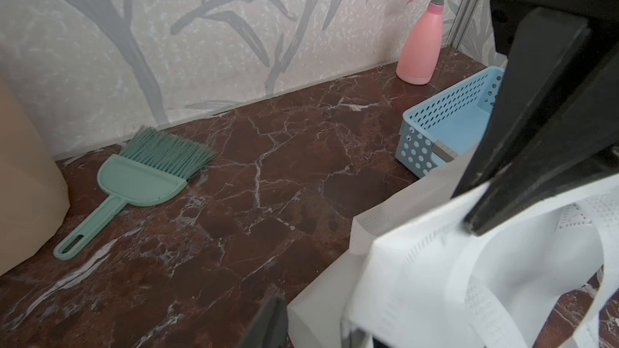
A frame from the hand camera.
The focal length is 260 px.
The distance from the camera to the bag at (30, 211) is 0.267 m.
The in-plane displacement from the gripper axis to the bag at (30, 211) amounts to 0.306 m left and 0.077 m down.
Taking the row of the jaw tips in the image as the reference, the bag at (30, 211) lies above it.
